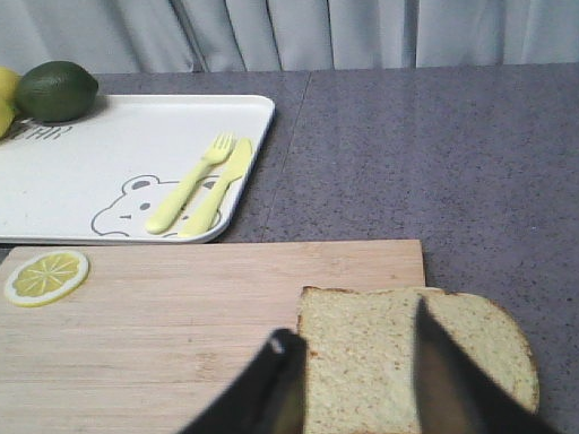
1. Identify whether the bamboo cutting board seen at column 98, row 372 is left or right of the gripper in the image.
left
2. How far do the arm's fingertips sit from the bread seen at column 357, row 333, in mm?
234 mm
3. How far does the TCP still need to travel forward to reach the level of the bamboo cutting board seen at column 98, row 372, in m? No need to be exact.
0.20 m
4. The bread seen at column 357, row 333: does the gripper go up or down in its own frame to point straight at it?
down
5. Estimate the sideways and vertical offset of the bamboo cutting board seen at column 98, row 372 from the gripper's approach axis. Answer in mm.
160 mm left, 148 mm down
